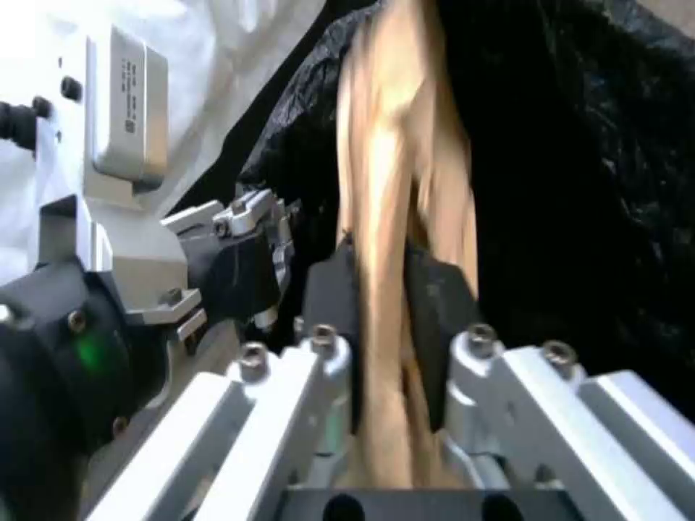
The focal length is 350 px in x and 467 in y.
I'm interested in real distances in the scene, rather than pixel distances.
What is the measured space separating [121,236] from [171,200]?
415mm

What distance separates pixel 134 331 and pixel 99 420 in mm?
22

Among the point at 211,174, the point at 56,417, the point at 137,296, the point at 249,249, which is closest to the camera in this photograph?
the point at 56,417

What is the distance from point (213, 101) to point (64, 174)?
0.413 metres

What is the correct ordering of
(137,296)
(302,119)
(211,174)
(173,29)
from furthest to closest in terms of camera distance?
(211,174)
(173,29)
(302,119)
(137,296)

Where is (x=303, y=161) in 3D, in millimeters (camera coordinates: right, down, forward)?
(-27, -44, 209)

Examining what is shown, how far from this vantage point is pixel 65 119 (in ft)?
0.390

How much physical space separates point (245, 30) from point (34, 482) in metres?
0.506

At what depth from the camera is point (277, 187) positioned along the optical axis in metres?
0.205

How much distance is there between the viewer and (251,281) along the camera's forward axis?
0.505ft

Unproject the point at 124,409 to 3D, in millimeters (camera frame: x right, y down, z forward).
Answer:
(-71, 36, 111)

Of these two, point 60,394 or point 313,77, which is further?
point 313,77

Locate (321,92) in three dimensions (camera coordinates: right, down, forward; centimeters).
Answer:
(-1.5, -7.1, 19.7)

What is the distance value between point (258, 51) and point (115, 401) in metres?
0.503

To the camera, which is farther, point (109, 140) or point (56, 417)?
point (109, 140)

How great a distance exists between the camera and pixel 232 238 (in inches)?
5.96

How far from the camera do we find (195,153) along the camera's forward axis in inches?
19.51

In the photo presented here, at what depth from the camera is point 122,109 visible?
0.124 metres

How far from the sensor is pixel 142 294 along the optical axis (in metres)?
0.117

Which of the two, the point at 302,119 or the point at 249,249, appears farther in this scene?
the point at 302,119

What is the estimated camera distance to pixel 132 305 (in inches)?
4.48

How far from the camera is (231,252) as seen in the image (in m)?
0.148

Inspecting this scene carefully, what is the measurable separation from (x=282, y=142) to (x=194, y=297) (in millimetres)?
93
